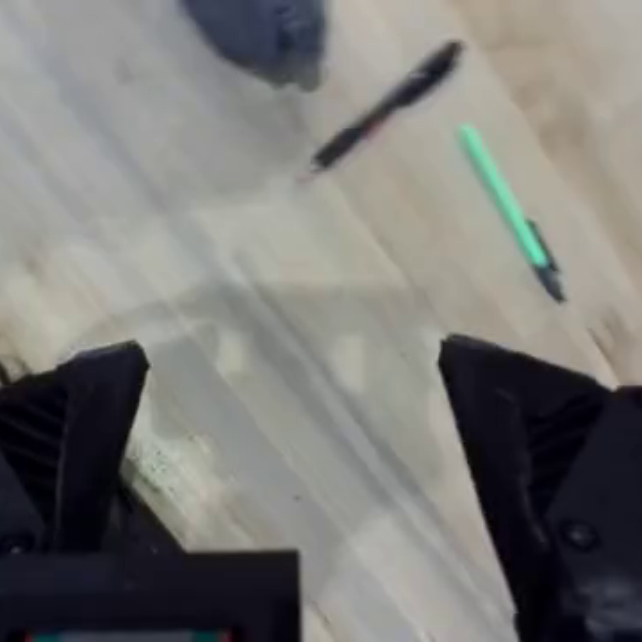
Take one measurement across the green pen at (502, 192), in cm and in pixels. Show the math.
Physical span ≈ 14.4 cm
Endpoints: (465, 126), (563, 300)
Span in the image = sqrt((563 - 465)^2 + (300 - 126)^2) = 200 px
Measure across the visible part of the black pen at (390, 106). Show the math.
Physical span ≈ 13.6 cm
Endpoints: (310, 175), (462, 46)
Span in the image = sqrt((462 - 310)^2 + (175 - 46)^2) = 199 px
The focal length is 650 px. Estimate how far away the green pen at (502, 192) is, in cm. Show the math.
Distance from the camera = focal length * physical span / span in the image = 650 * 14.4 / 200 = 46.8 cm
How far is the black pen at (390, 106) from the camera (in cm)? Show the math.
Distance from the camera = focal length * physical span / span in the image = 650 * 13.6 / 199 = 44.4 cm
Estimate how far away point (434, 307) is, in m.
0.47
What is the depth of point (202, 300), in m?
0.45
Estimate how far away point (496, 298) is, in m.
0.47
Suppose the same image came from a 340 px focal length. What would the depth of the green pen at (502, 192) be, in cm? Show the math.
Distance from the camera = focal length * physical span / span in the image = 340 * 14.4 / 200 = 24.5 cm
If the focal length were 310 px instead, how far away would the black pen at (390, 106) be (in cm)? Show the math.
Distance from the camera = focal length * physical span / span in the image = 310 * 13.6 / 199 = 21.2 cm
